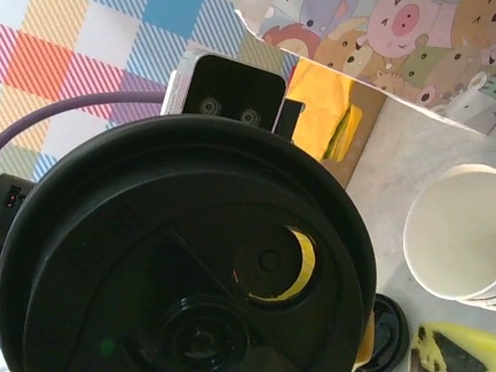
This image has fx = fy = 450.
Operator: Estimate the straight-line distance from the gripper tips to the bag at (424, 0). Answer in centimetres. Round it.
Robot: 38 cm
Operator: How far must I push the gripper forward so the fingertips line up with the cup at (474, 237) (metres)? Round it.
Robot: 0.21 m
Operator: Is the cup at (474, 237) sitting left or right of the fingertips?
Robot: Right
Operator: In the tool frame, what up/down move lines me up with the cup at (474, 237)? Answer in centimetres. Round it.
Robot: 11 cm down
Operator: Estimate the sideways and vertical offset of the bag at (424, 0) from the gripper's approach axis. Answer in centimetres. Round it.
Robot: 19 cm right, 4 cm up
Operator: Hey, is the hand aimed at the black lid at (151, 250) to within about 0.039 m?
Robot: Yes
